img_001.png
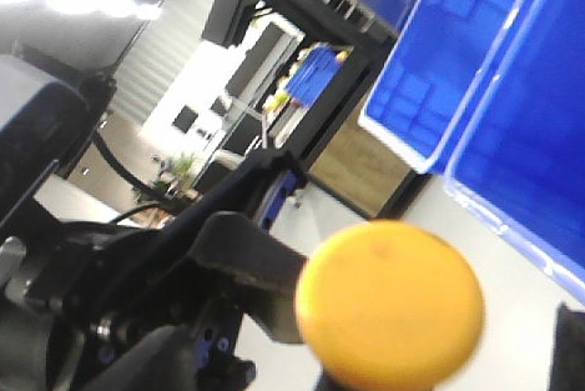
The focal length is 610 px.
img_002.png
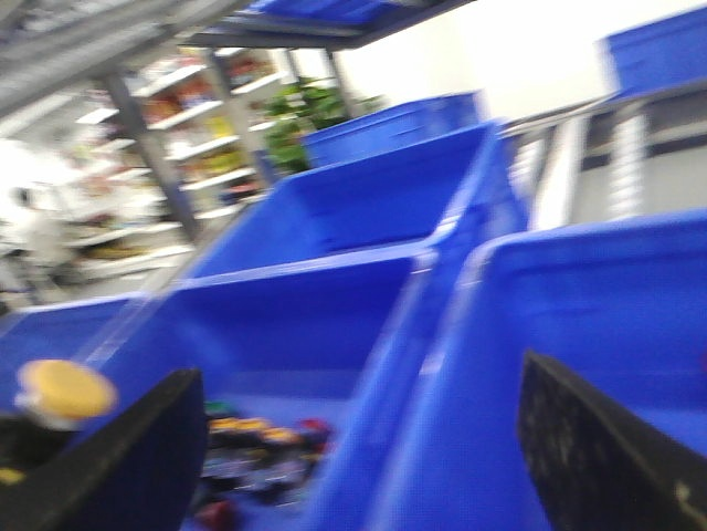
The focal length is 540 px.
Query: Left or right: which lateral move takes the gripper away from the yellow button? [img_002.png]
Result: Right.
